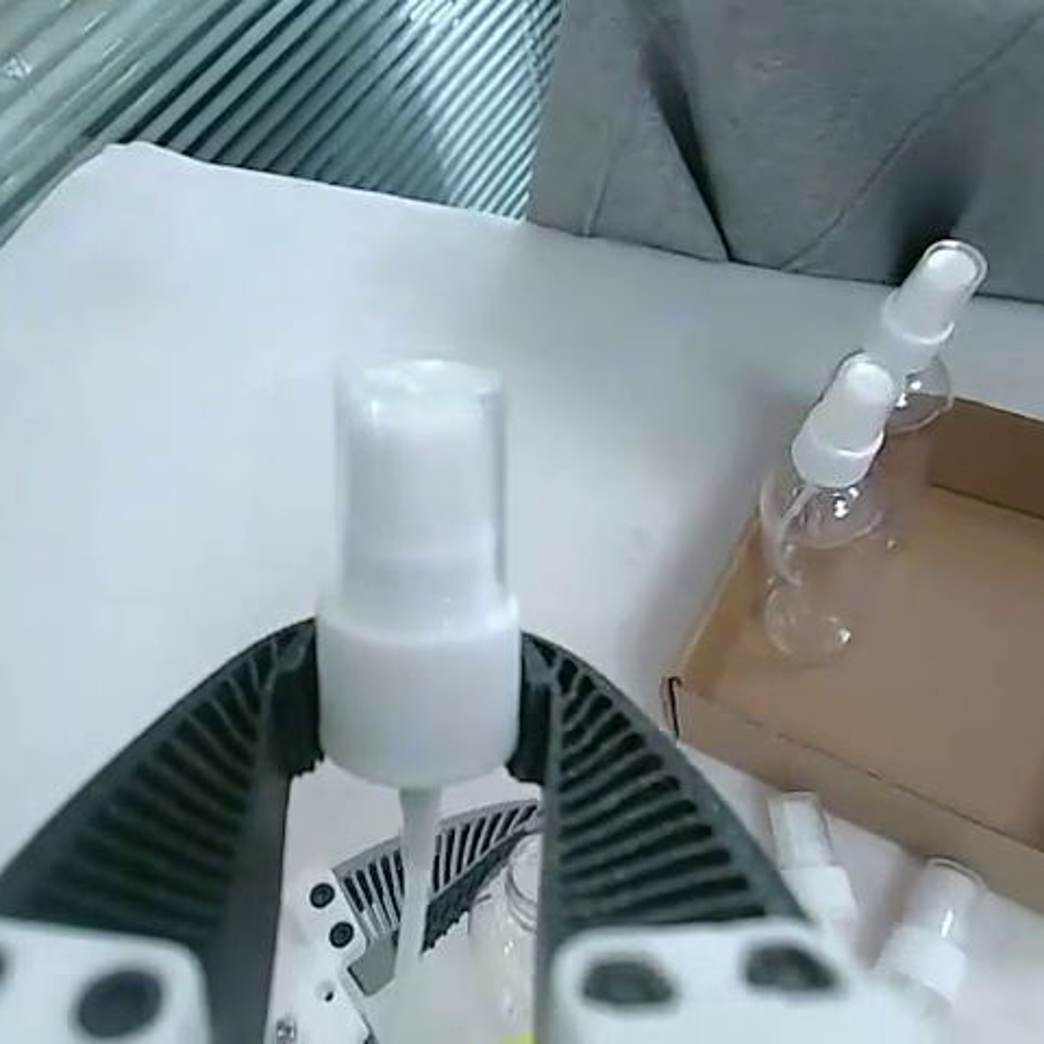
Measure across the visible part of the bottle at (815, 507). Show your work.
True size ≈ 4.0 cm
Opposite edges: (759, 504), (883, 511)
Size in pixels = √((883 − 759)² + (511 − 504)²) = 124 px
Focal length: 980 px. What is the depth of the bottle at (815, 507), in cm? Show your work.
Distance from the camera = focal length × true size ÷ size in pixels = 980 × 4.0 ÷ 124 = 31.6 cm
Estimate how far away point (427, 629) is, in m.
0.118
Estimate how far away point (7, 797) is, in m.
0.434
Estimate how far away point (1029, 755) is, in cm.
34.8
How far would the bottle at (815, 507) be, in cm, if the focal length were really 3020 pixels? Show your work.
Distance from the camera = focal length × true size ÷ size in pixels = 3020 × 4.0 ÷ 124 = 97.4 cm
